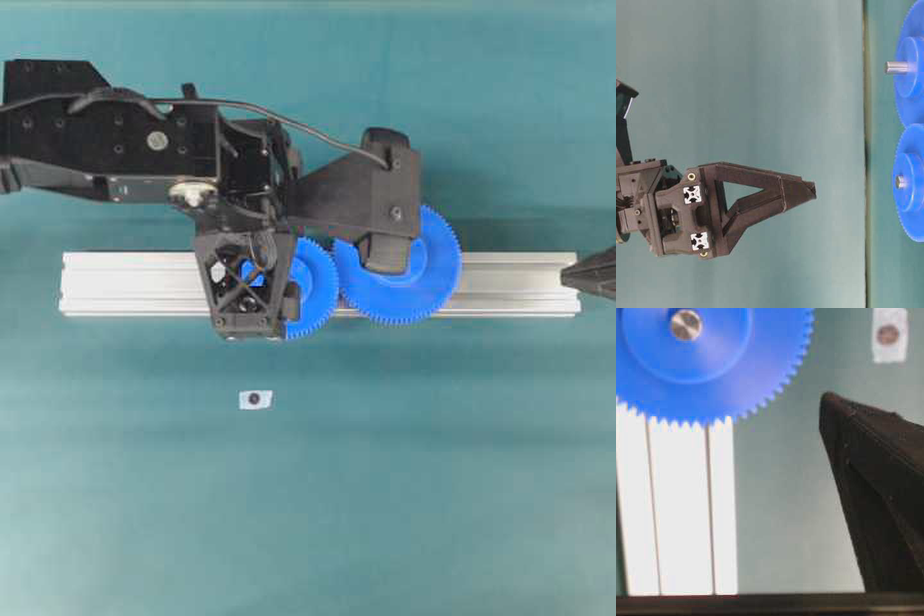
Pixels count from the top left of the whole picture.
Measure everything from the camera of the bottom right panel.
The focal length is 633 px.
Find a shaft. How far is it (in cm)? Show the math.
Position in the image: (686, 325)
Opposite edges: (686, 309), (686, 340)
Span in pixels = 340 - 309 = 31 px
True span ~ 1.2 cm
Depth = focal length * true span / span in pixels = 633 * 1.2 / 31 = 24.5 cm
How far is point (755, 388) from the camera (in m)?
0.26
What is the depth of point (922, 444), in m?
0.12
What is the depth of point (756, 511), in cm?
37.7
